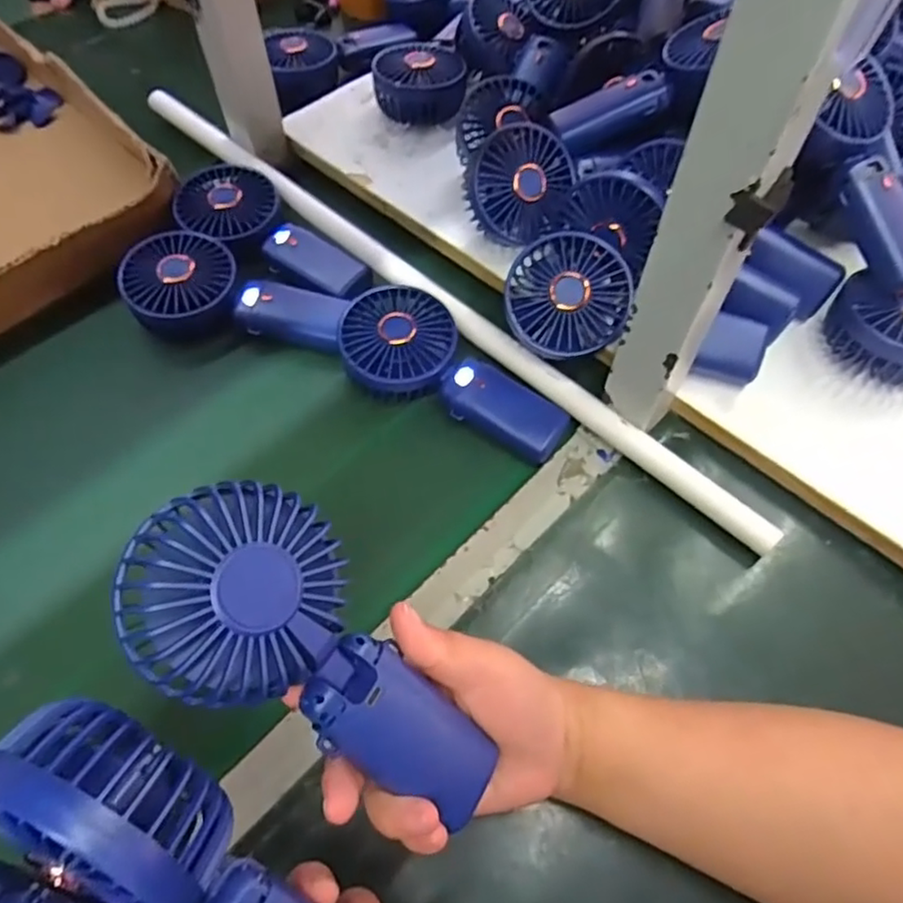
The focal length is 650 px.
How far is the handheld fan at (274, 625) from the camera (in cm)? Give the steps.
Edge pixels: (116, 571), (499, 755)
Real size ≈ 17.7 cm
Apparent size = √((499 − 116)² + (755 − 571)²) = 425 px
Distance from the camera = focal length × real size / apparent size = 650 × 17.7 / 425 = 27.1 cm
